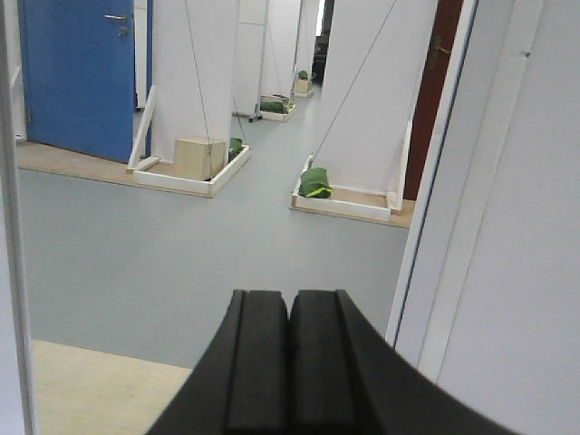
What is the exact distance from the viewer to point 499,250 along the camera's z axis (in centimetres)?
50.9

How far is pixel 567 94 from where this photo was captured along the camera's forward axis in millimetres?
449

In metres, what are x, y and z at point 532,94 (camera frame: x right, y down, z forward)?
(0.247, -0.109, 0.455)

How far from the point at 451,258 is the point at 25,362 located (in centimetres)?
63.8

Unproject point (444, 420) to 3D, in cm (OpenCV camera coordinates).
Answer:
(2.3, 3.2, 6.6)

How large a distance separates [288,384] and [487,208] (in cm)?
47.3

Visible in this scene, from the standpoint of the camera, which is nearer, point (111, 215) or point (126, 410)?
point (126, 410)

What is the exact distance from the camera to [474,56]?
45.9 cm

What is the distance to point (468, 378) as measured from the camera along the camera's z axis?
22.24 inches

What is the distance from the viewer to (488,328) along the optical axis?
54.1cm

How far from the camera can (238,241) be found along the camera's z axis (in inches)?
91.92

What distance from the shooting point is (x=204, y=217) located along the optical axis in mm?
2568

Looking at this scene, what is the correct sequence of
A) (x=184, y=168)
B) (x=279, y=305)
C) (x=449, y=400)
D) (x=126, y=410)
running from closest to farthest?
(x=449, y=400) → (x=279, y=305) → (x=126, y=410) → (x=184, y=168)

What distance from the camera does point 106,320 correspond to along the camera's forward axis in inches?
62.97

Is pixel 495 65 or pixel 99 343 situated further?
pixel 99 343

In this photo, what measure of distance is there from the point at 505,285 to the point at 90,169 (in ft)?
10.09

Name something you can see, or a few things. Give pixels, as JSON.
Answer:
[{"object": "blue door", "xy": [82, 76]}]

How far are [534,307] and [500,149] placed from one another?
0.20 m
